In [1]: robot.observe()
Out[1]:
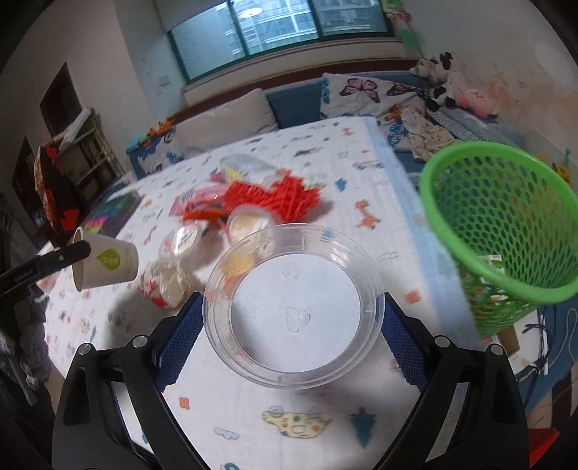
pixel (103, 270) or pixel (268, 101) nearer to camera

pixel (103, 270)

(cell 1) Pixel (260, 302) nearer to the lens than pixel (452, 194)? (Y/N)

Y

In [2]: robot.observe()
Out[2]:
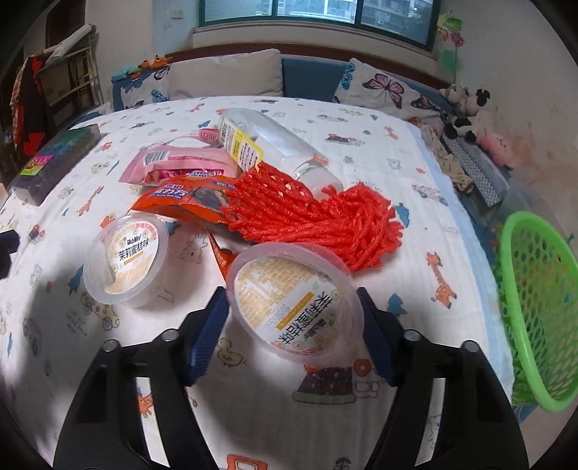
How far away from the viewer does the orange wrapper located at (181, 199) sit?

12.5 centimeters

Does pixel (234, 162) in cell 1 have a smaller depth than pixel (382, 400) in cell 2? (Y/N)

N

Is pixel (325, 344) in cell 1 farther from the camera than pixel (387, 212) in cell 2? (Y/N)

N

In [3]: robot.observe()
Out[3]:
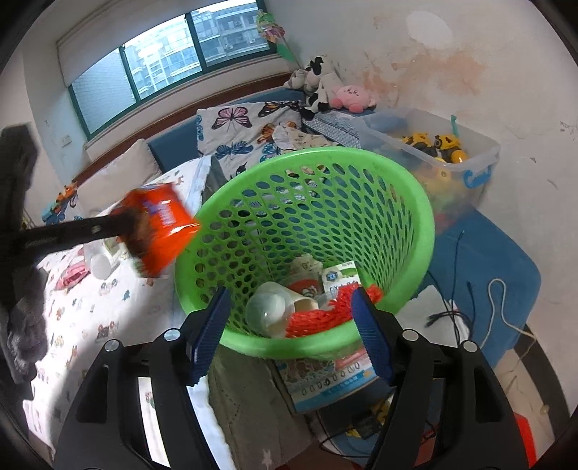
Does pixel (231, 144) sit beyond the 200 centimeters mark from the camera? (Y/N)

N

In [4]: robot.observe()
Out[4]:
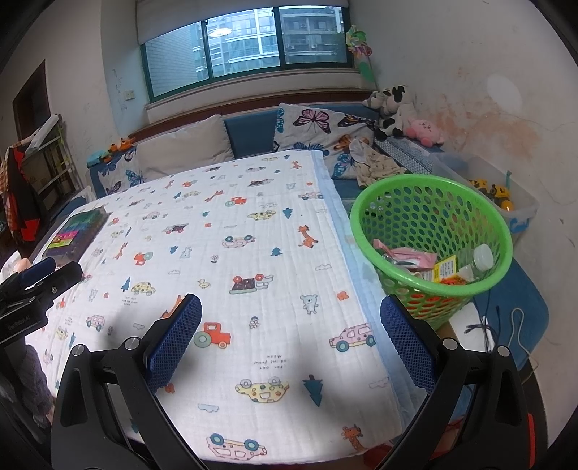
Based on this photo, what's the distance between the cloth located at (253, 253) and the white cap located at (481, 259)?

34.2 centimeters

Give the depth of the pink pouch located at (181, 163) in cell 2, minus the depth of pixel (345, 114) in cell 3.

-72.8 centimeters

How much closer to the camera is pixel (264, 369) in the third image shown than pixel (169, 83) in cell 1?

116.1 centimeters

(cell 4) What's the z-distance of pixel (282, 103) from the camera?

115.8 centimeters

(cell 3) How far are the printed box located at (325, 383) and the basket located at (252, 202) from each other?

32.5 centimeters

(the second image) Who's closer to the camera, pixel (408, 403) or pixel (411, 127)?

pixel (408, 403)

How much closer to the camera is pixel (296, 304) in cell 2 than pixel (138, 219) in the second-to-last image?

5.4 centimeters

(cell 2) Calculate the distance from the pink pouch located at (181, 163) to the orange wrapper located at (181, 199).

8.5 centimeters

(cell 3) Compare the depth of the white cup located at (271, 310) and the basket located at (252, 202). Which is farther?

the basket

